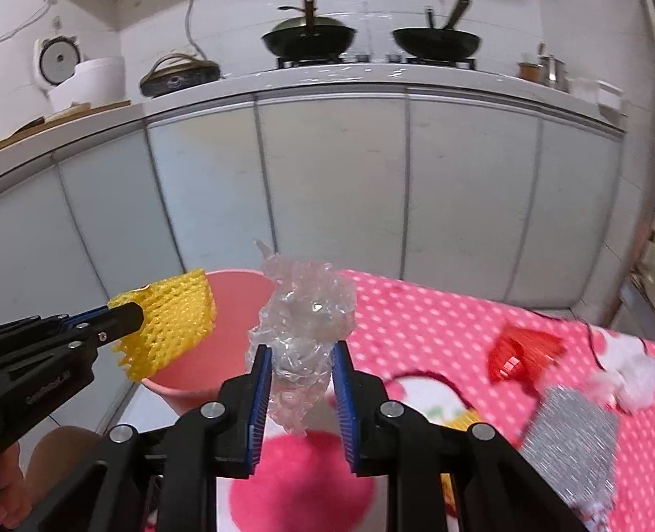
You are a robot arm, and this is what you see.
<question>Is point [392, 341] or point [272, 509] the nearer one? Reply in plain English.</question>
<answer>Point [272, 509], by the look of it.</answer>
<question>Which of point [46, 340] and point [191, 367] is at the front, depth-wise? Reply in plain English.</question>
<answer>Point [46, 340], I think.</answer>
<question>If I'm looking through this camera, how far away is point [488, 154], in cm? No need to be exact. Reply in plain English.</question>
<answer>Roughly 71 cm.</answer>
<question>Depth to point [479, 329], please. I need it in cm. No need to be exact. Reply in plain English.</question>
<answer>About 31 cm.</answer>
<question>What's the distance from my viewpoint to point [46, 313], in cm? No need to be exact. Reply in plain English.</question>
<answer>That's 46 cm.</answer>
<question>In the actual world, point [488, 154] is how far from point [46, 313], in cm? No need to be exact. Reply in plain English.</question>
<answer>I'd say 116 cm.</answer>
